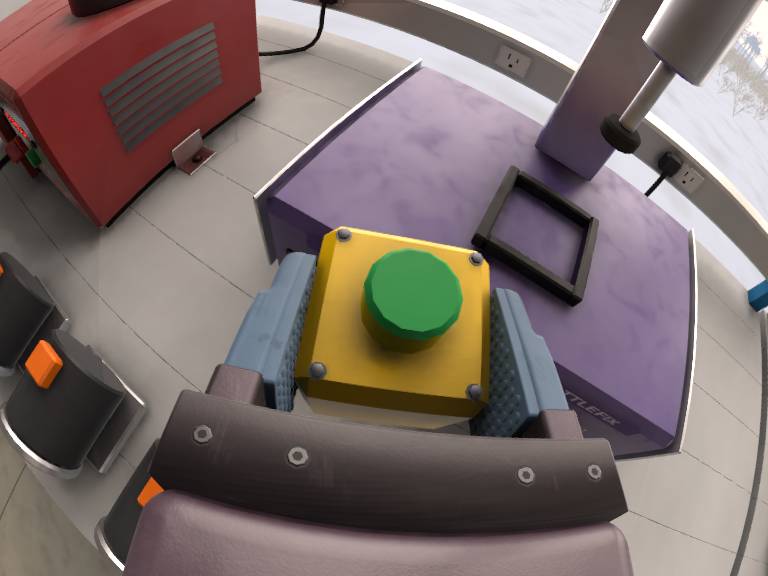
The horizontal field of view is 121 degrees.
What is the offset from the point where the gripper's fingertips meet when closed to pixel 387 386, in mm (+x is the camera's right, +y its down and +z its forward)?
(-4, 19, -31)

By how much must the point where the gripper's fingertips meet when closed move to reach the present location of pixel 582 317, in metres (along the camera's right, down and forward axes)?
(0.126, 0.011, 0.084)

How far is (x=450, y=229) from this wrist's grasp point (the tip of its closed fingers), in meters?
0.11

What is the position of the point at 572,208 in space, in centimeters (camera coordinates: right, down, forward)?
(14.1, -5.9, 24.3)

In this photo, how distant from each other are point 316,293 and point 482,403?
0.06 meters

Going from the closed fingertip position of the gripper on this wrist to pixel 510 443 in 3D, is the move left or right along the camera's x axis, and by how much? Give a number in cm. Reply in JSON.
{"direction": "right", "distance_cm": 2.1}

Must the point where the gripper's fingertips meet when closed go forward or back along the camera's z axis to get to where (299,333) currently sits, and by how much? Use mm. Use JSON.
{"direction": "back", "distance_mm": 30}

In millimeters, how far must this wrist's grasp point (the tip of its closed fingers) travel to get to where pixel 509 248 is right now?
115

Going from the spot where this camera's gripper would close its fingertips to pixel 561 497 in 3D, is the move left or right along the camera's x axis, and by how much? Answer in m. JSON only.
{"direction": "right", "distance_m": 0.030}

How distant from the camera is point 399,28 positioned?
1.467 ft

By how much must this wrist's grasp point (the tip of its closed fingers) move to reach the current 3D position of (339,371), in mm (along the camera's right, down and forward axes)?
(-17, 15, -31)

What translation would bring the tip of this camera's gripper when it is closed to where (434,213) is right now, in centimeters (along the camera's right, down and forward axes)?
(2.8, -5.7, 10.1)

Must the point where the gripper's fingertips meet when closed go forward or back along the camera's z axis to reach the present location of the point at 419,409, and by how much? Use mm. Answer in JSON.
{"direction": "back", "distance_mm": 29}

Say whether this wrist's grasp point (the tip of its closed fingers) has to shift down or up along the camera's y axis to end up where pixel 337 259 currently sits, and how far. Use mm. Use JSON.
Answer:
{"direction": "up", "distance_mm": 18}

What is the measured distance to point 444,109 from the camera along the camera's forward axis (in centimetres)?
28.8

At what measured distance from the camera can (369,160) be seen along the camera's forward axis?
0.805ft

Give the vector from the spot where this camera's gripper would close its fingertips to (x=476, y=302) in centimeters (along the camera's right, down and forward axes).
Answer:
(2.5, -0.4, -1.6)

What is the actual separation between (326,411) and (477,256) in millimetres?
78

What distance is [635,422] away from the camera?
0.19 metres

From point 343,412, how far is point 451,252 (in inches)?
2.66
